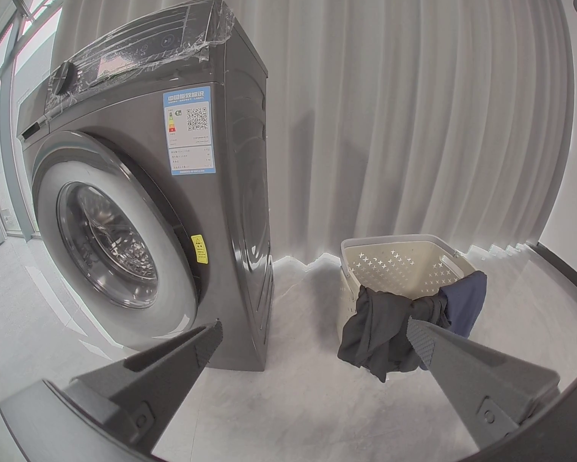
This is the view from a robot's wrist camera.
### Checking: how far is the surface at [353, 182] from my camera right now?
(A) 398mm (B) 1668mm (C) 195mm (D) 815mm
D

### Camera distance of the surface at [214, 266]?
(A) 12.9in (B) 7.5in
A

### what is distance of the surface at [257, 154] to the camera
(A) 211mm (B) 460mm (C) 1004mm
B

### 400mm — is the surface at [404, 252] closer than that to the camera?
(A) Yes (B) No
B

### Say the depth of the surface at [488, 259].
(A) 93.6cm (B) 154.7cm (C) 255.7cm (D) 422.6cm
A

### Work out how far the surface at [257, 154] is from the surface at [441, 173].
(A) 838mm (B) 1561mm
A

